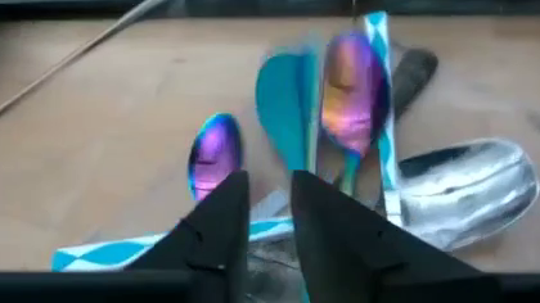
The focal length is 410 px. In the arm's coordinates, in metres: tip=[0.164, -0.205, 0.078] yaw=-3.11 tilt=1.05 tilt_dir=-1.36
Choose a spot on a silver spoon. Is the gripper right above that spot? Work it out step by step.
Silver spoon: pixel (464, 184)
Where the gripper would land: (313, 275)
Error right in the image ≈ 0.068 m
Error up in the image ≈ 0.030 m
Image right, in the arm's axes = (cos(yaw), sin(yaw)) = (cos(-3.11), sin(-3.11)) = (-1.000, -0.032)
Image up, in the arm's axes = (-sin(yaw), cos(yaw)) = (0.032, -1.000)
Move = error right * image right + error up * image up = 0.068 * (-1.000, -0.032) + 0.030 * (0.032, -1.000) = (-0.067, -0.032) m
New position = tip + move = (0.164, -0.205) + (-0.067, -0.032) = (0.097, -0.237) m
Distance to move = sqrt((-0.067)^2 + (-0.032)^2) = 0.074 m
Lined up (within 0.02 m)? 0.074 >= 0.02, so no
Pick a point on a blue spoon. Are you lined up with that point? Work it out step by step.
Blue spoon: pixel (284, 113)
Where the gripper would land: (313, 275)
Error right in the image ≈ 0.001 m
Error up in the image ≈ 0.055 m
Image right, in the arm's axes = (cos(yaw), sin(yaw)) = (cos(-3.11), sin(-3.11)) = (-1.000, -0.032)
Image up, in the arm's axes = (-sin(yaw), cos(yaw)) = (0.032, -1.000)
Move = error right * image right + error up * image up = 0.001 * (-1.000, -0.032) + 0.055 * (0.032, -1.000) = (0.001, -0.055) m
New position = tip + move = (0.164, -0.205) + (0.001, -0.055) = (0.165, -0.260) m
Distance to move = sqrt(0.001^2 + (-0.055)^2) = 0.055 m
Lined up (within 0.02 m)? 0.055 >= 0.02, so no
